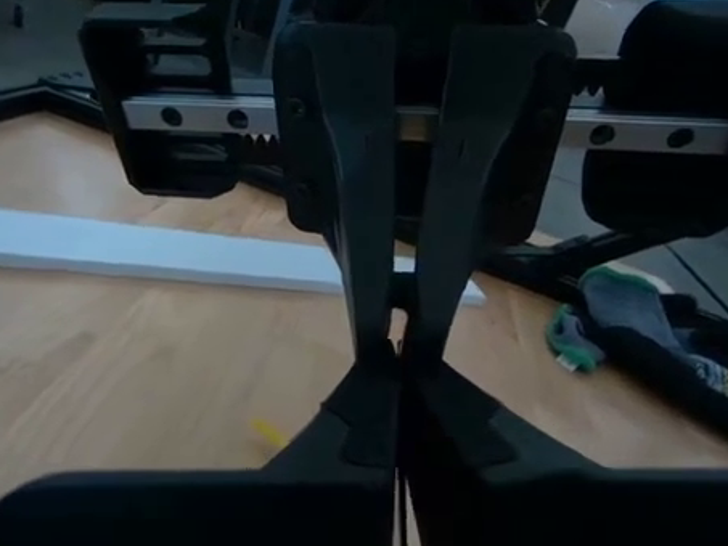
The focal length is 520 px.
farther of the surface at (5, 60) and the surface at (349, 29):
surface at (5, 60)
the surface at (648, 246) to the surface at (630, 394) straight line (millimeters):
147
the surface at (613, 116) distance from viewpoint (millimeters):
145
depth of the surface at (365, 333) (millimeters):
113
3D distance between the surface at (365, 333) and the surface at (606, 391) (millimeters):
347
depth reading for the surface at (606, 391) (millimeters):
398
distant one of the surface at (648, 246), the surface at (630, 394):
surface at (648, 246)
